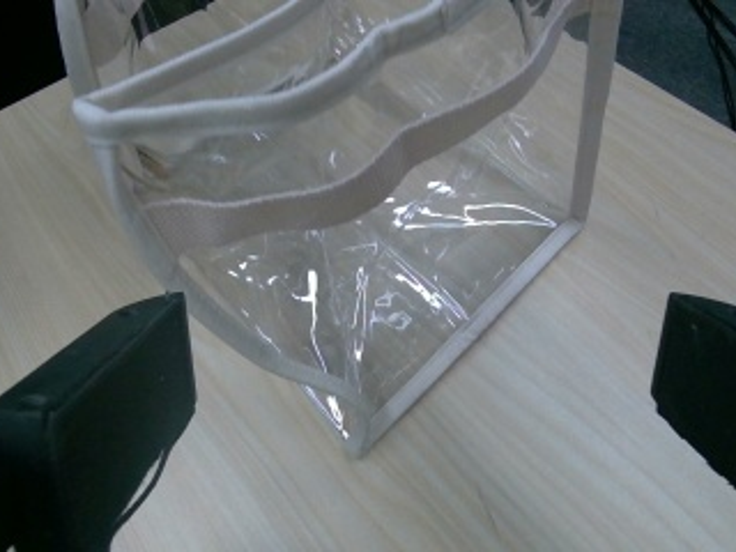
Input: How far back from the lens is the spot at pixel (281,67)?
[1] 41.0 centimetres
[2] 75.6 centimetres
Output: 1
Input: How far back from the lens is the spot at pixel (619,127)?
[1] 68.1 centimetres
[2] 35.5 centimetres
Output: 2
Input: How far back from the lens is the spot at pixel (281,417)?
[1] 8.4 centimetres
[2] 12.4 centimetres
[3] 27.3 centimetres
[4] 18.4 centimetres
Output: 3
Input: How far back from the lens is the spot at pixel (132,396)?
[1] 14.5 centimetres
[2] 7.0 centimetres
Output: 2
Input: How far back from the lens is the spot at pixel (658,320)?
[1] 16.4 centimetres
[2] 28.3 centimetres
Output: 2
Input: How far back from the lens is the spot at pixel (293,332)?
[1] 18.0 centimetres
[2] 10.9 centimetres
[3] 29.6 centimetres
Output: 3
